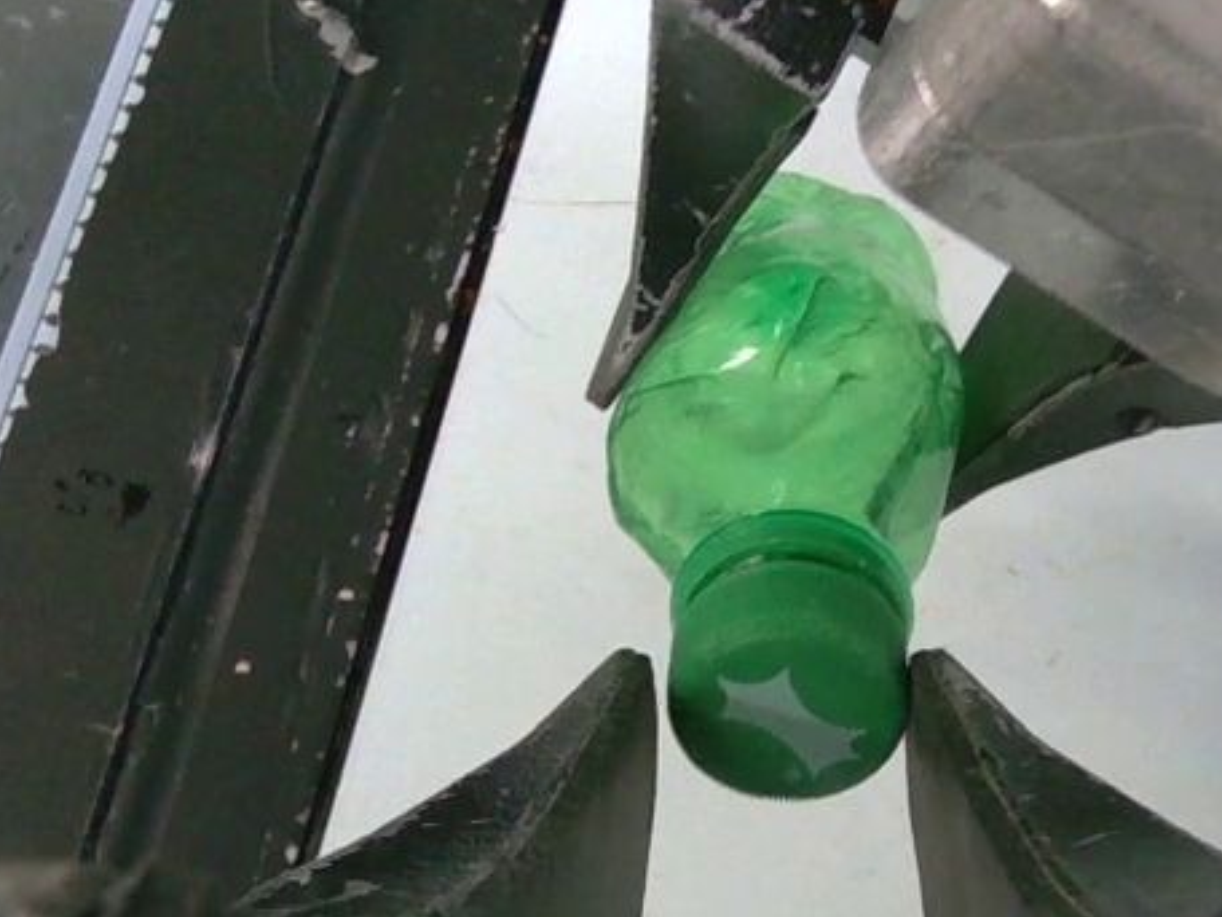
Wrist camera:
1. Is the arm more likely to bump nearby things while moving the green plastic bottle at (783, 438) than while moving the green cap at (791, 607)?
Yes
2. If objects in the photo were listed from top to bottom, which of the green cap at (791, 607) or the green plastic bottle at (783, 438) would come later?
The green cap
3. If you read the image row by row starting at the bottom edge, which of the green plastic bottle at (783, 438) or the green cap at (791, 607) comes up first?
The green cap
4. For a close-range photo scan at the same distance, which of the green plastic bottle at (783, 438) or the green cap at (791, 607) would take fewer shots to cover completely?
The green cap
